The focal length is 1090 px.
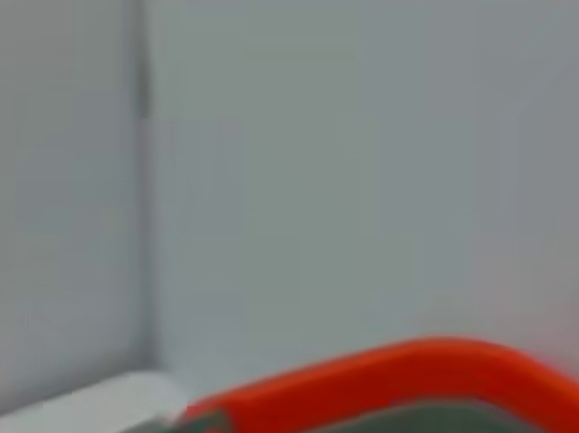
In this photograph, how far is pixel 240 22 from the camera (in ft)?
1.920

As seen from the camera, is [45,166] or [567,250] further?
[45,166]

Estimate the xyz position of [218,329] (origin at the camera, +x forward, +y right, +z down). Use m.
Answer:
(0.700, -0.046, 0.073)

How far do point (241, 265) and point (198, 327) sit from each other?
93 mm

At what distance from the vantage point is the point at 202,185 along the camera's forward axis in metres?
0.666

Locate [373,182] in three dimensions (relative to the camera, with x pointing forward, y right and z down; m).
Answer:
(0.521, 0.040, -0.016)

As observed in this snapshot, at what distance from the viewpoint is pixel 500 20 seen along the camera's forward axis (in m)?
0.432

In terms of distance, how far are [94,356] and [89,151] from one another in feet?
0.500

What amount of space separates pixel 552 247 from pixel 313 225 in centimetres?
16.5

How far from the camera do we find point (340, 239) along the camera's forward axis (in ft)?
1.821

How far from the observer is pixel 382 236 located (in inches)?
20.69

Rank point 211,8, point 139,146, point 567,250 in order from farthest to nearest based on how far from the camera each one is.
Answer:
point 139,146, point 211,8, point 567,250

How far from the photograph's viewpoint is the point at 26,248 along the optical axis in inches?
27.38

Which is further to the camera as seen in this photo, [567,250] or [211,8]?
[211,8]

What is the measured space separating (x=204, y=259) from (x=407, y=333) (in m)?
0.203

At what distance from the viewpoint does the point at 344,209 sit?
54.6 cm

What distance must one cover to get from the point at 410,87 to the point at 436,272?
85 millimetres

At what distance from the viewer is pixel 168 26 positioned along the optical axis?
0.653 meters

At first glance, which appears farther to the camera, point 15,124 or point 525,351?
point 15,124

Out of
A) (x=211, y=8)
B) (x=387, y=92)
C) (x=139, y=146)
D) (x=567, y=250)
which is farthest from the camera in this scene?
(x=139, y=146)

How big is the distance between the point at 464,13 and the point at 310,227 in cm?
16.7

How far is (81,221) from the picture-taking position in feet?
2.331

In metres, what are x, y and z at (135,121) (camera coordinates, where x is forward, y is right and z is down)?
(0.704, -0.100, -0.062)
